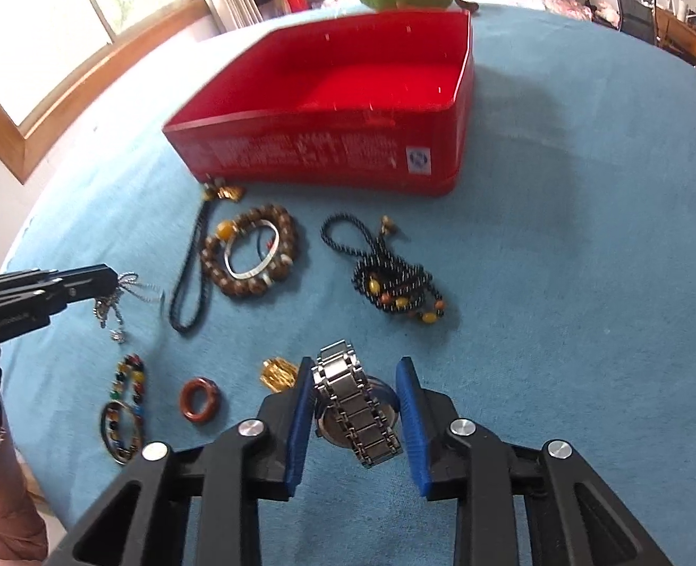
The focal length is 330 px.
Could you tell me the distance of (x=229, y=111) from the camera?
30.8cm

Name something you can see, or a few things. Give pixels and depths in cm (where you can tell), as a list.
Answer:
- red ring (201, 398)
- coloured bead bracelet (124, 416)
- black bead strand (393, 281)
- silver metal watch (356, 409): 10.5 cm

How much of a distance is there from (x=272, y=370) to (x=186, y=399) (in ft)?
0.208

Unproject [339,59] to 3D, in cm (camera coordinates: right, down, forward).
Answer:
(-1.3, -28.2, 34.4)

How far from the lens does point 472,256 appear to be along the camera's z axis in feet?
0.601

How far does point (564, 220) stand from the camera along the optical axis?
7.04 inches

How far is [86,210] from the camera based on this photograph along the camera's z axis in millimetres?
347

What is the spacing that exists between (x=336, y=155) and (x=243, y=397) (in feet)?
0.535

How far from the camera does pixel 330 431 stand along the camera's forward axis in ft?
0.354

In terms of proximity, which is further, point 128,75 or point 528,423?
point 128,75

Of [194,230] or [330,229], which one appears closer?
[330,229]

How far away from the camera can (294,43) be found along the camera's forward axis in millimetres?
335

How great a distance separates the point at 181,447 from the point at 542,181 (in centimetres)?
30.2

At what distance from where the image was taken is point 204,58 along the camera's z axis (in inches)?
21.98

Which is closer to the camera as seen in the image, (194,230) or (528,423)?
(528,423)

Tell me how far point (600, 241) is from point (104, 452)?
388mm

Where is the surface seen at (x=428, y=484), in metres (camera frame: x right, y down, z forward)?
(0.018, 0.045, 0.061)

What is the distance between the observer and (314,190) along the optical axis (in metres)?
0.238
